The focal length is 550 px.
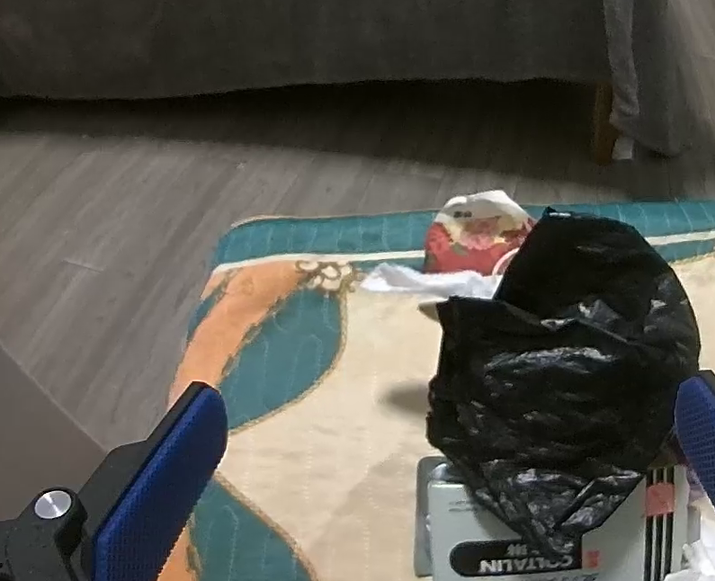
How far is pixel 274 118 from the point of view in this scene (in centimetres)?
103.7

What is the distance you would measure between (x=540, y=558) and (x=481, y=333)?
0.116 m

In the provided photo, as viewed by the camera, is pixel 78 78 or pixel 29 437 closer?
pixel 29 437

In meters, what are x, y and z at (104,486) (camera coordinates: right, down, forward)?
(-0.042, 0.032, 0.080)

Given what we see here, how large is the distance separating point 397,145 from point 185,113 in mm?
501

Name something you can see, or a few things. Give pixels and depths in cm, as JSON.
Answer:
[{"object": "white medicine box", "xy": [542, 553], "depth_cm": 21.4}, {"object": "crinkled black plastic bag", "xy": [560, 346], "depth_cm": 23.5}]

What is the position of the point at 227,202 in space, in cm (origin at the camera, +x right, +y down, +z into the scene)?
(-21.4, -13.8, 88.5)

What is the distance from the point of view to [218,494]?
0.319 m

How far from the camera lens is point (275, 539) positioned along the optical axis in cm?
29.7

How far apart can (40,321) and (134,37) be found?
0.586 m

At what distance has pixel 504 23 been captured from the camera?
70.0cm

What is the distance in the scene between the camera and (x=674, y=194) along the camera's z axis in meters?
0.741

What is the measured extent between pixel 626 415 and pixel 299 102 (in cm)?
97.5

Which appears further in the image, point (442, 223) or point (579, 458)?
point (442, 223)

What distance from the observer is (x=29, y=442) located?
27.7cm

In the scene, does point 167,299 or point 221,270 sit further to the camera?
point 167,299

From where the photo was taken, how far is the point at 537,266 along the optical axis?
25.2cm

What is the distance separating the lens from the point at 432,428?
0.842 ft
